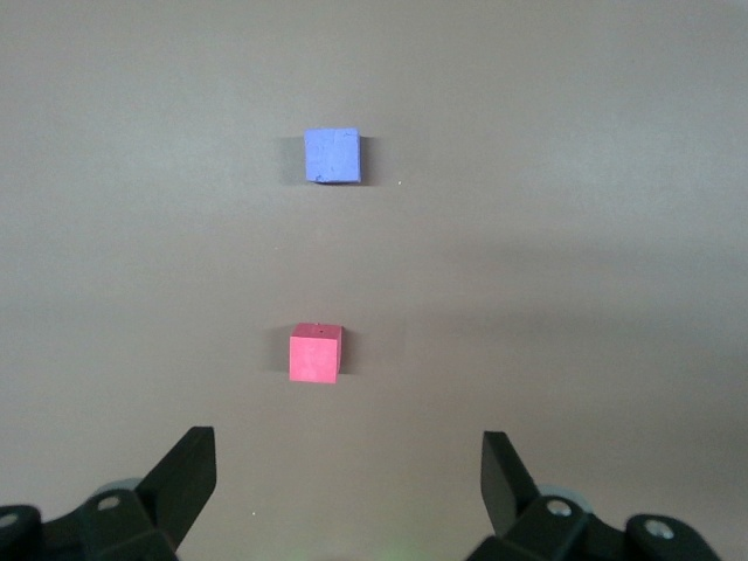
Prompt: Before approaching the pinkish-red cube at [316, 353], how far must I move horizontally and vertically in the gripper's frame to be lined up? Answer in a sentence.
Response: The in-plane displacement from the gripper axis to the pinkish-red cube at [316, 353] amounts to 6.8 centimeters to the left and 5.9 centimeters down.

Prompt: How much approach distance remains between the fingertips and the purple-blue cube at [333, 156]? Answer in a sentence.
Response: Along the tool axis, the purple-blue cube at [333, 156] sits beyond the tool tip by 37.8 centimeters.

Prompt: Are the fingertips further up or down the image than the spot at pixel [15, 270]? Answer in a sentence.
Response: The fingertips are further down in the image.

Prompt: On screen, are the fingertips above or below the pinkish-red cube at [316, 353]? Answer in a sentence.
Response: In the photo, the fingertips are below the pinkish-red cube at [316, 353].

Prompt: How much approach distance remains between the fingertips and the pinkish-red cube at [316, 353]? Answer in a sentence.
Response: Along the tool axis, the pinkish-red cube at [316, 353] sits beyond the tool tip by 40.2 centimeters.

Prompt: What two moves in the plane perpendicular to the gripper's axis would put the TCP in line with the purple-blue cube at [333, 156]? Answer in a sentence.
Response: In the wrist camera view, aligning the jaws with the purple-blue cube at [333, 156] takes a move of 4.1 centimeters to the left and 18.0 centimeters up.

